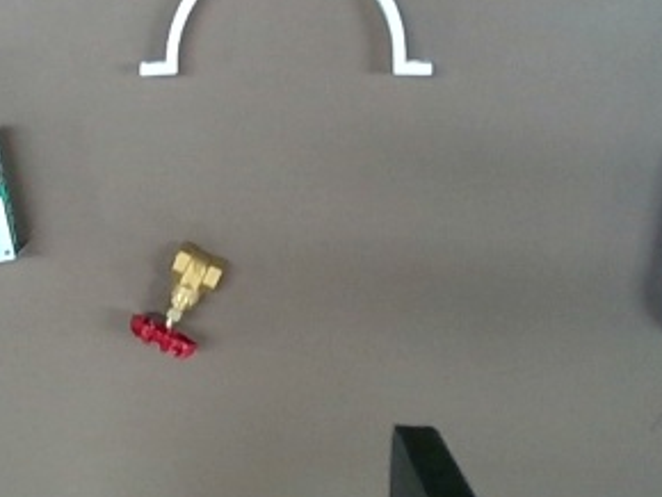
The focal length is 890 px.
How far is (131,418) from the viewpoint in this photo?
67.2 centimetres

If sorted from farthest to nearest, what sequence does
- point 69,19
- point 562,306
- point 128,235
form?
1. point 562,306
2. point 128,235
3. point 69,19

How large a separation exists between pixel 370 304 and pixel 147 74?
9.19 inches

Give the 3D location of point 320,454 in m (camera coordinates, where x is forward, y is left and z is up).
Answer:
(0.696, 0.011, -0.154)

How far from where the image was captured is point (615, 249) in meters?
0.676

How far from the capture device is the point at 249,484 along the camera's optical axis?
0.696m

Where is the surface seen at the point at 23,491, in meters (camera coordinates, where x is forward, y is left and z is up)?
(0.679, 0.237, -0.188)

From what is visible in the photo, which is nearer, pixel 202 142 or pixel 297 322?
pixel 202 142

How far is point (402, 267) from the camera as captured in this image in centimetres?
66.3

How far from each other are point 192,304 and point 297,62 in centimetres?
19.2

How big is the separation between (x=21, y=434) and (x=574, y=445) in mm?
414

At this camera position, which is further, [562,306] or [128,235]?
[562,306]

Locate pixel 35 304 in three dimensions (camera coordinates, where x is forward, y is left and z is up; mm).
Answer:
(640, 219, -43)

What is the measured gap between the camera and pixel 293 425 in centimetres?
68.7

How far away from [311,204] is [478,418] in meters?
0.206

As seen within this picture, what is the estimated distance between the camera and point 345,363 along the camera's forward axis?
0.678 m

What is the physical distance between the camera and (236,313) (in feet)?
2.160

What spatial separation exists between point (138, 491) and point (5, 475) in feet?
0.337

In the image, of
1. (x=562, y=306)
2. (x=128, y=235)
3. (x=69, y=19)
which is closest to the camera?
(x=69, y=19)

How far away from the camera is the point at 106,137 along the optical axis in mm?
613

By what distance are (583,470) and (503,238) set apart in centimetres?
19.2

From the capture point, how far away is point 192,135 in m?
0.619

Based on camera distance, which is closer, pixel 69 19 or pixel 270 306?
pixel 69 19
